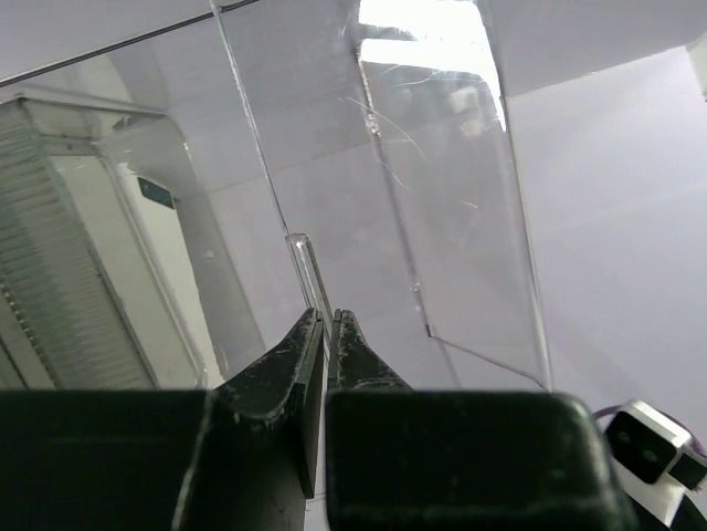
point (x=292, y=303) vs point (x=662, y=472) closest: point (x=662, y=472)
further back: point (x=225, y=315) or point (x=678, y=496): point (x=225, y=315)
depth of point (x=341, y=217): 0.366 m
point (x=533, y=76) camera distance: 0.699 m
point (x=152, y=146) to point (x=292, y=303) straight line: 0.172 m
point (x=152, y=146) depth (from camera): 0.347 m
